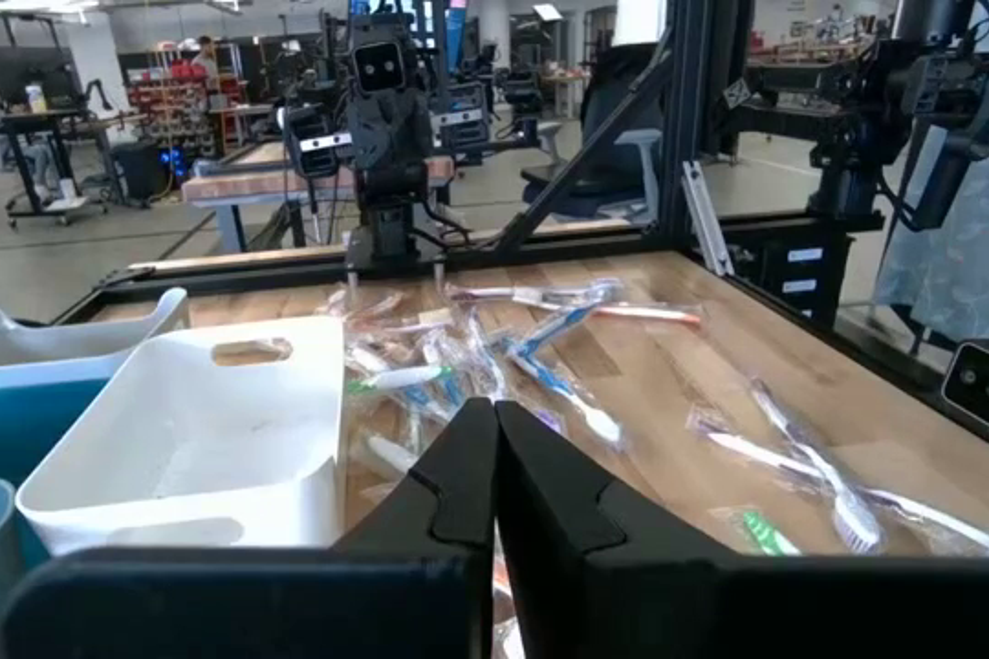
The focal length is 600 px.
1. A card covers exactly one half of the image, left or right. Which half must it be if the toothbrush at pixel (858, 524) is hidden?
right
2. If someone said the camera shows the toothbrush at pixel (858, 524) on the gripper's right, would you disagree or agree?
agree
